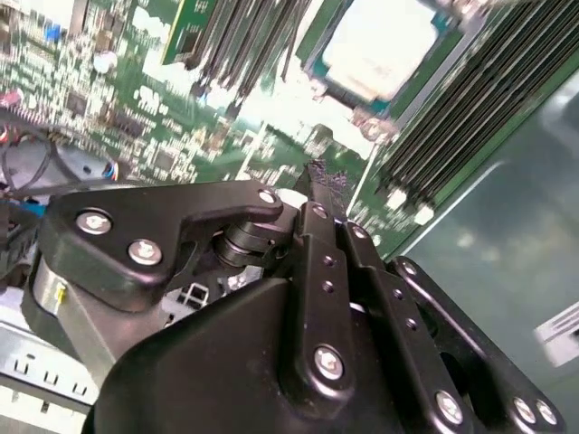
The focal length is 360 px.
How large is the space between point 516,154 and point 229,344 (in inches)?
7.46

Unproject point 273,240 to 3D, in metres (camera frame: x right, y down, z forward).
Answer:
(-0.004, 0.008, 0.112)

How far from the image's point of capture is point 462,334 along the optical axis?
0.10 meters

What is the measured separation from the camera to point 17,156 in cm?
23.9

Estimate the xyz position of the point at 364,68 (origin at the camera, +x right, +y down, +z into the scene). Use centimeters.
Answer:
(3.8, -7.3, 17.7)

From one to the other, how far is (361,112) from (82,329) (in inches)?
6.56

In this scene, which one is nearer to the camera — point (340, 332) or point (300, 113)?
point (340, 332)

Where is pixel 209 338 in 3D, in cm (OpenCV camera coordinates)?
(-1.4, 2.2, 6.4)

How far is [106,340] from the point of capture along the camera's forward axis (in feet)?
0.21

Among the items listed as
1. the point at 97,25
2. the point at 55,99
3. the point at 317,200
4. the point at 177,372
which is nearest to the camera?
the point at 177,372

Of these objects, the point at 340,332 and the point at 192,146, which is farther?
the point at 192,146

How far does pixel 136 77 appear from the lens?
0.20 metres

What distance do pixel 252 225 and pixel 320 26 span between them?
118mm

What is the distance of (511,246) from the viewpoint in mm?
165

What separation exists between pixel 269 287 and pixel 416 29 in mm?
147

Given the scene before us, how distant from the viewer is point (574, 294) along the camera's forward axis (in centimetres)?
12.9

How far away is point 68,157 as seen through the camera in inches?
9.73

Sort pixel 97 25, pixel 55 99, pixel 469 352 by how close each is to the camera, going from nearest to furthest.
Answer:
pixel 469 352 → pixel 97 25 → pixel 55 99

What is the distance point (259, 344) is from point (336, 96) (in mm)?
152

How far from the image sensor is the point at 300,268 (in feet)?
0.28

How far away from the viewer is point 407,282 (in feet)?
0.37
